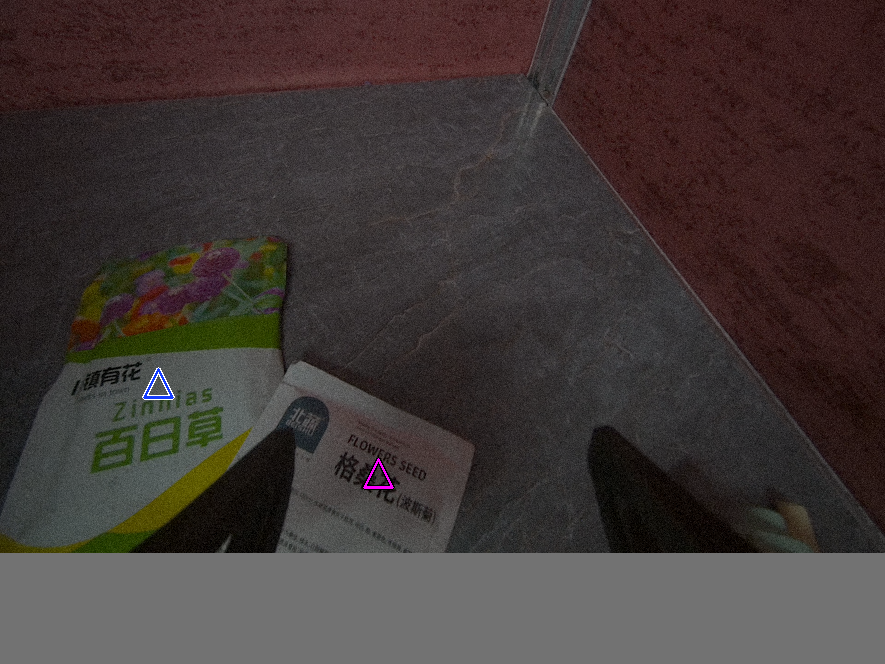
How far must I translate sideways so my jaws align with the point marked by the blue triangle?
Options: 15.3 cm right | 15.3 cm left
15.3 cm left
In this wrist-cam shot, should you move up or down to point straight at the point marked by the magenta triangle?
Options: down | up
down
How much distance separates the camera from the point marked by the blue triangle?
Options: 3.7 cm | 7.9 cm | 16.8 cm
16.8 cm
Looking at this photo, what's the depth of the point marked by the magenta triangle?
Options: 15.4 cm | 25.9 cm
15.4 cm
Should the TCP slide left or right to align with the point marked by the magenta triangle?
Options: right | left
left
